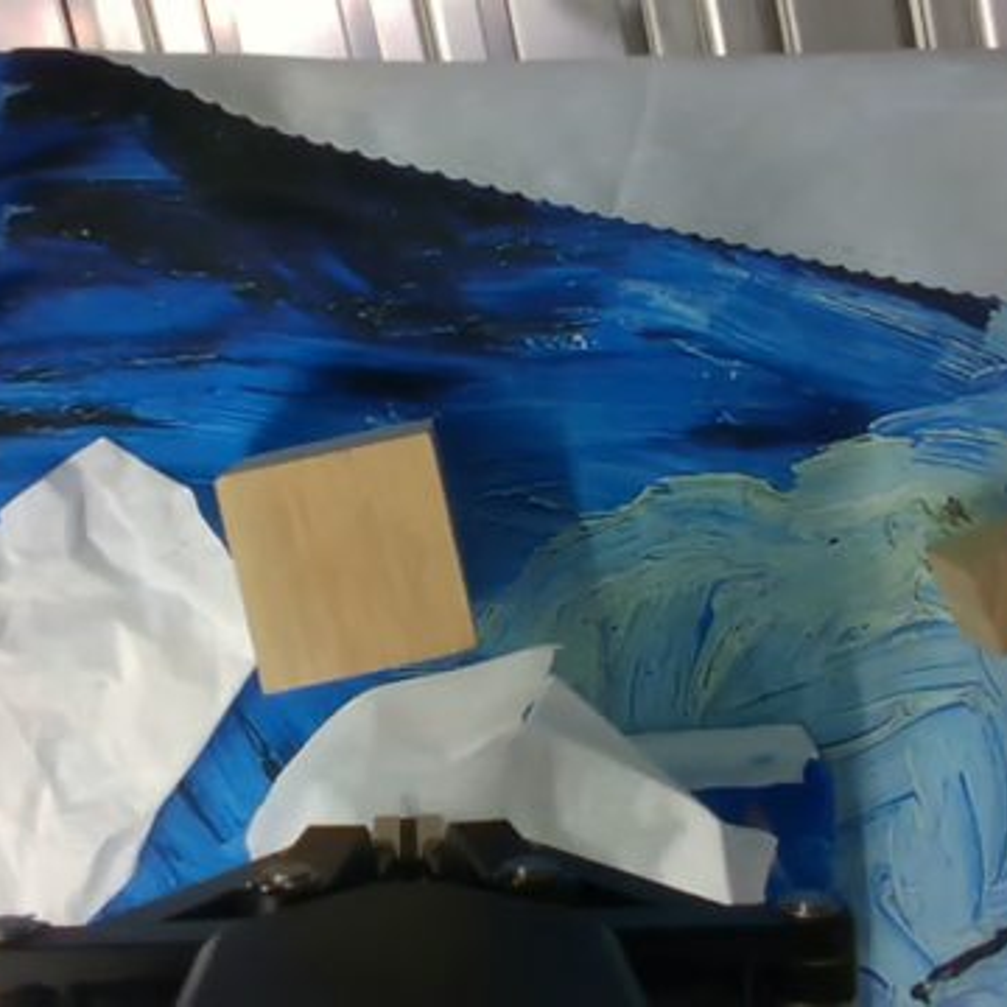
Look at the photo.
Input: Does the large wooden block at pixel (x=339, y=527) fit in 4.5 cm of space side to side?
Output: no
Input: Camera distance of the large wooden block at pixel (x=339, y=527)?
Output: 33.1 cm
